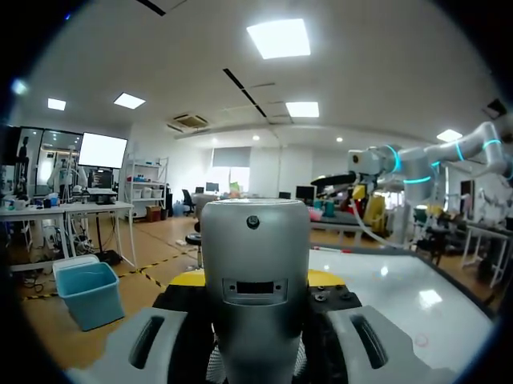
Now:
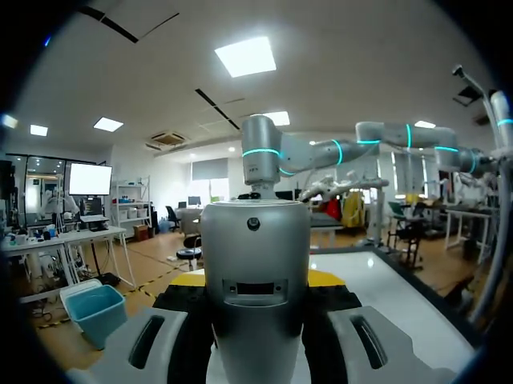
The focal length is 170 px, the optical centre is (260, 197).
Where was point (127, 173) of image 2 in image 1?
[145, 152]
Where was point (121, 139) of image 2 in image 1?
[142, 117]
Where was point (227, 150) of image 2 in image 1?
[251, 139]
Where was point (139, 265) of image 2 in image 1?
[145, 246]
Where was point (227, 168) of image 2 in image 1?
[249, 157]
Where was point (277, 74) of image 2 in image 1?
[311, 60]
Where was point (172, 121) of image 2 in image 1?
[197, 102]
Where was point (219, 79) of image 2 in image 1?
[249, 60]
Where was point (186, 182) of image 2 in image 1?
[206, 167]
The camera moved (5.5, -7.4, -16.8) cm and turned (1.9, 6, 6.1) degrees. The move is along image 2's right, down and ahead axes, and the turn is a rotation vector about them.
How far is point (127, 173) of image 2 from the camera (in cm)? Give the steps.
Match in image 1: (145, 152)
Lens distortion: too large to triangulate
Depth by eye ≈ 361.9 cm
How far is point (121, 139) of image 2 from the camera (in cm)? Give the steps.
Match in image 1: (142, 117)
Lens distortion: too large to triangulate
Depth by eye ≈ 299.4 cm
